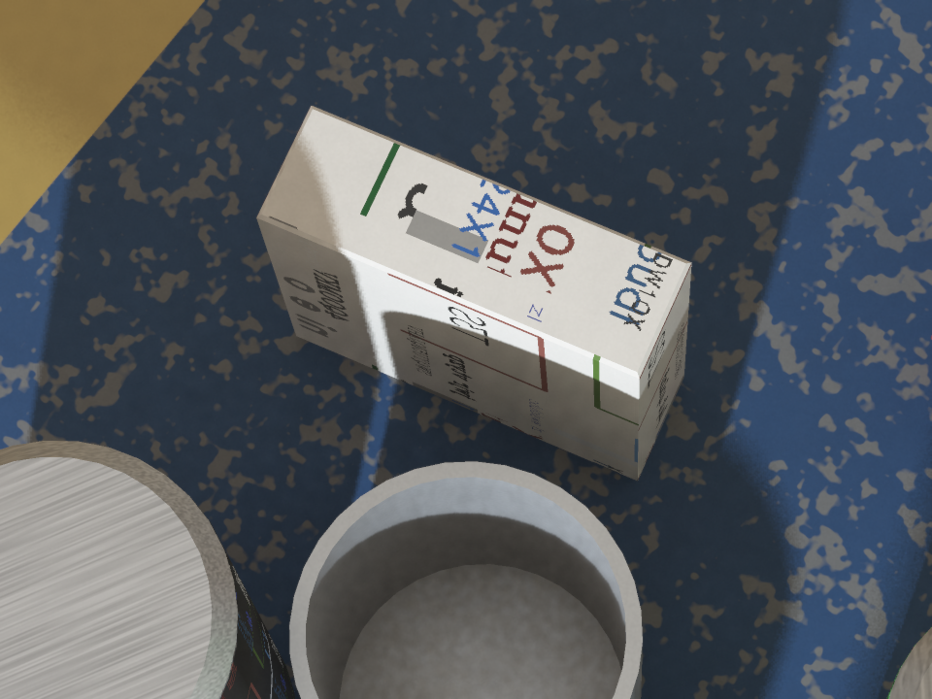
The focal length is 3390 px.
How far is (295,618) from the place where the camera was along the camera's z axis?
62.6 cm

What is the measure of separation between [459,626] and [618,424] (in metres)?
0.06

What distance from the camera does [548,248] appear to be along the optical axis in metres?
0.64

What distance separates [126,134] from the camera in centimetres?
74.0

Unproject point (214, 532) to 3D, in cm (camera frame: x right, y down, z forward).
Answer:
(-4.4, 3.2, 59.4)

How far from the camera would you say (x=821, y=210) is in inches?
28.68

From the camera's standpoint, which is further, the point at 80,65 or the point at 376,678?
the point at 80,65

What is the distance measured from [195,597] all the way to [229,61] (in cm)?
19.0

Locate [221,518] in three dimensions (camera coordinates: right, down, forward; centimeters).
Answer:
(-5.2, 3.6, 71.6)

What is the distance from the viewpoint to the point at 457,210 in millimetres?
644

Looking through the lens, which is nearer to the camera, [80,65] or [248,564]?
[248,564]

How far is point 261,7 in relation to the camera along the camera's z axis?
74.7 cm

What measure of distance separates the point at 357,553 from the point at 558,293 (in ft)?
0.21

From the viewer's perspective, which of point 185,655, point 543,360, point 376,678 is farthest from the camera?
point 376,678

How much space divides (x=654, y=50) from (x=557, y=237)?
110 mm

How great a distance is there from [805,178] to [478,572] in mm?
112

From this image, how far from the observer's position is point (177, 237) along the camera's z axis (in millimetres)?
733

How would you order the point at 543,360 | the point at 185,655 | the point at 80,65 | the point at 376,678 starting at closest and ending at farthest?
the point at 185,655 < the point at 543,360 < the point at 376,678 < the point at 80,65

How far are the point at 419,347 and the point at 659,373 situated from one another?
52 mm

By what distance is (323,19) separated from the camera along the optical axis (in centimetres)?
74.6

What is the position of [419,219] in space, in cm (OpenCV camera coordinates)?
(-0.9, -2.5, 64.4)

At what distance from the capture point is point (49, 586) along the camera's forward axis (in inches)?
23.17
